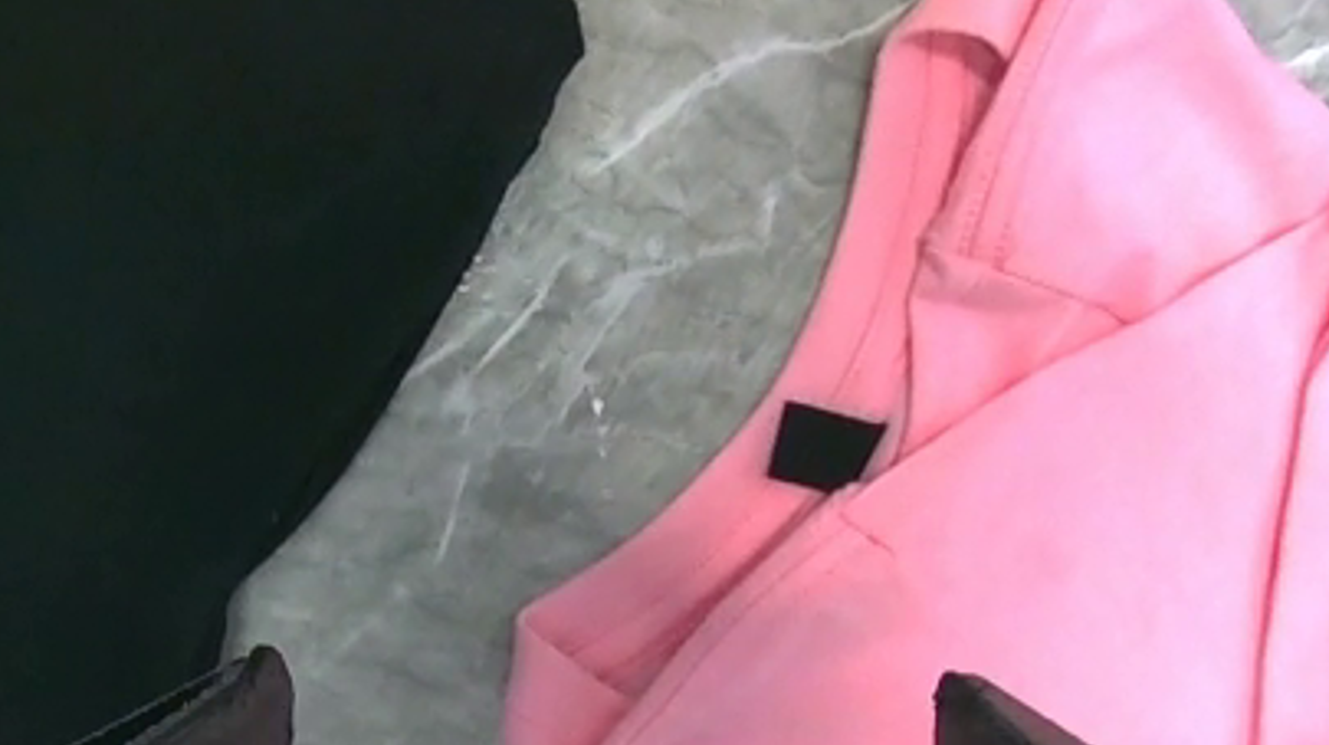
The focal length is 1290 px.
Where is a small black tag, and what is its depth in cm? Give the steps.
Location: (818, 451)
Endpoints: (775, 438), (868, 461)
Span in pixels = √((868 − 775)² + (461 − 438)²) = 96 px
Actual span ≈ 1.9 cm
Distance from the camera = focal length × actual span / span in pixels = 1290 × 1.9 / 96 = 25.5 cm
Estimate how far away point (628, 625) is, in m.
0.258
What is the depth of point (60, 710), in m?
0.221
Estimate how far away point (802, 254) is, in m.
0.255
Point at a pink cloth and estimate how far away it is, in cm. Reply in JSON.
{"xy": [1248, 477], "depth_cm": 27.7}
